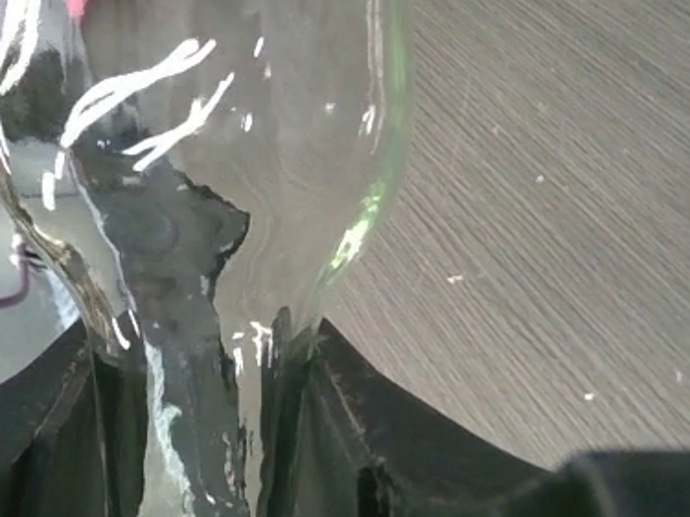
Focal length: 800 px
> What's the z-distance of the point at 155,424 from the camera in inches? Just the number.
4.1
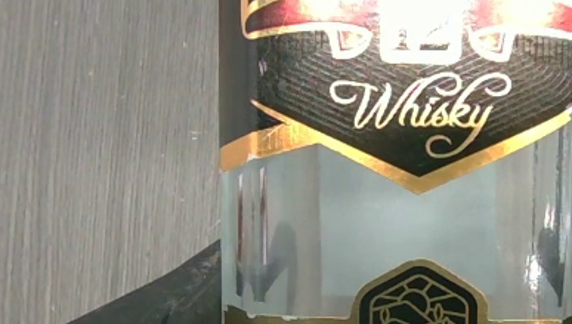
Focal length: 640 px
> What's the z-distance of the point at 414,159 from the camera in inches? Just the number.
3.7
